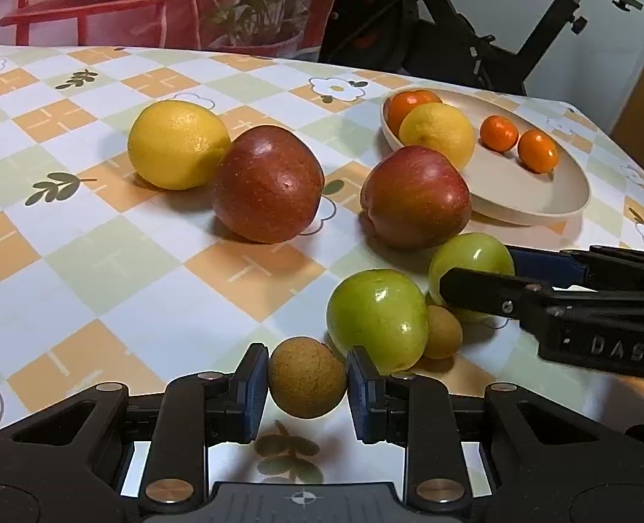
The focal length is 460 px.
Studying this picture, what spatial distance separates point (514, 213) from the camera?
30.3cm

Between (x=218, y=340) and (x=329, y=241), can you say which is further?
(x=329, y=241)

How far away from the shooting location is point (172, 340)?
20.5cm

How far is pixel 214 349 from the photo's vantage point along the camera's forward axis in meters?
0.207

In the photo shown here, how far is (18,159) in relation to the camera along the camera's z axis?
0.270 m

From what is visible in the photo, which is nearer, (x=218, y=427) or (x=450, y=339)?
(x=218, y=427)

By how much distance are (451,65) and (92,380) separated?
4.387 ft

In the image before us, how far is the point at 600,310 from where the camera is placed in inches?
6.11

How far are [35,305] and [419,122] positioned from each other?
0.269 m

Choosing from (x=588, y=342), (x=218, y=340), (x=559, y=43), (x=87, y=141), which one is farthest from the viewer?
(x=559, y=43)

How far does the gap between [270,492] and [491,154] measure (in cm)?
39.6

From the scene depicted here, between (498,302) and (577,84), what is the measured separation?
4.741 ft

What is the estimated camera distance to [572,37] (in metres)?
1.204

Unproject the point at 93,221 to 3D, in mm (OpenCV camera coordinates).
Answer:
(-133, -23, 245)

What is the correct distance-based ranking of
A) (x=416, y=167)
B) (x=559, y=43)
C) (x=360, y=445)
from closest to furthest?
(x=360, y=445), (x=416, y=167), (x=559, y=43)

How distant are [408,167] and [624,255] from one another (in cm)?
13.6

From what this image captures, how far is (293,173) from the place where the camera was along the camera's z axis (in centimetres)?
23.0

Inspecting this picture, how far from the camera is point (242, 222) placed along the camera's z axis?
23.4cm

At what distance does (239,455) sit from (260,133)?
0.515 ft

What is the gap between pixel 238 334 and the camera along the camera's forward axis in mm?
216

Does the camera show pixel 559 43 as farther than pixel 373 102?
Yes

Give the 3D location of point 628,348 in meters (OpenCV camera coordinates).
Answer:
(0.109, 0.032, 0.135)

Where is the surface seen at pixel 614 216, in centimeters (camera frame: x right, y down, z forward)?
(28.7, -4.1, 38.5)
